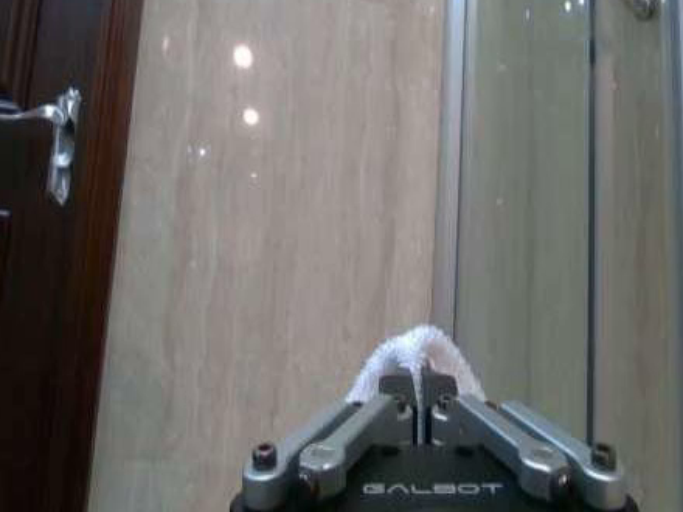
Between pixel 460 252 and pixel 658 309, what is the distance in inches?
15.80

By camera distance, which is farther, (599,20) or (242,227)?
(242,227)

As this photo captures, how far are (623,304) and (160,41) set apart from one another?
727mm

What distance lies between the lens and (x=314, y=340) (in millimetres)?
821

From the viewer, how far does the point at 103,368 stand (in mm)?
776

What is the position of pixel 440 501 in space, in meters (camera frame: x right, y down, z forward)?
(0.025, 0.046, 0.127)

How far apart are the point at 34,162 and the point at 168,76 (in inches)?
9.97

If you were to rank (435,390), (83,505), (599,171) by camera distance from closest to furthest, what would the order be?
(435,390), (599,171), (83,505)

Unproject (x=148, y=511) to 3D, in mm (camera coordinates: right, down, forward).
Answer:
(-275, 276, 773)

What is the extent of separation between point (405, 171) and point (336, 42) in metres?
0.207

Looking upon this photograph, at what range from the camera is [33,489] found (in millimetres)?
840

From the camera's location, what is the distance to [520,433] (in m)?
0.147

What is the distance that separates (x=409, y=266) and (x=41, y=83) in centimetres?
66.0

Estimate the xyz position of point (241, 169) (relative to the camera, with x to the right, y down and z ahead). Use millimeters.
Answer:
(-157, -104, 828)

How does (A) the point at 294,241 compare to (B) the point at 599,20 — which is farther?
(A) the point at 294,241

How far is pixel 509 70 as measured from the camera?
88.1 cm

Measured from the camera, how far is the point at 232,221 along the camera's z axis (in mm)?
819

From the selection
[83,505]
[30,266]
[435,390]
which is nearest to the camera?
[435,390]

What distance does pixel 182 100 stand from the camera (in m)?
0.824

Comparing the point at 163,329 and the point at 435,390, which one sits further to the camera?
the point at 163,329

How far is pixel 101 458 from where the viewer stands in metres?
0.770

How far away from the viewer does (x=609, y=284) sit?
18.75 inches

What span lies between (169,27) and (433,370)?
0.766 metres
